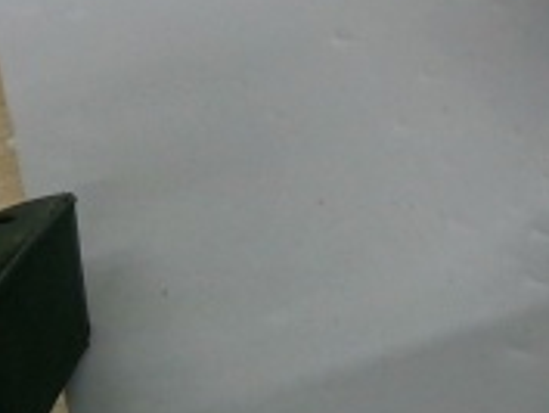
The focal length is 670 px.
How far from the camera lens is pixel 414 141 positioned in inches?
4.31

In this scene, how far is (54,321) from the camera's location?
0.082m

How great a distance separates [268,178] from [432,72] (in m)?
0.034

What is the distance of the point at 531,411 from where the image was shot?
3.70 inches

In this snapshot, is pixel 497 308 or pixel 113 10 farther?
pixel 113 10

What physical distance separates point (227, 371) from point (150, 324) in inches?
0.54

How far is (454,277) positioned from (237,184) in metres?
0.037

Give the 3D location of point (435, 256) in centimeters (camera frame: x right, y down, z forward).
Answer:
(2.5, 0.8, 10.3)

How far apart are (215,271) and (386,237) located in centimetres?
2.7

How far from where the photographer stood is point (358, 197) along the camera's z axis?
10.7cm

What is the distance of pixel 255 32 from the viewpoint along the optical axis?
0.389 feet

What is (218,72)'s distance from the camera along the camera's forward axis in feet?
0.381

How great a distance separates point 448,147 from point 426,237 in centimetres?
1.6

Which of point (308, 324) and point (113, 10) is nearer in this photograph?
point (308, 324)

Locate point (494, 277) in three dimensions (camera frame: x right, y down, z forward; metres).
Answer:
(0.033, 0.011, 0.101)

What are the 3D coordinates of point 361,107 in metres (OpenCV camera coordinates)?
(0.015, -0.017, 0.112)

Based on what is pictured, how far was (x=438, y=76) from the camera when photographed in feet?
0.372

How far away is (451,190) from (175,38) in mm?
55

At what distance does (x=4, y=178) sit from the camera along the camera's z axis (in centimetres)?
13.0

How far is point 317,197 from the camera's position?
0.352 feet
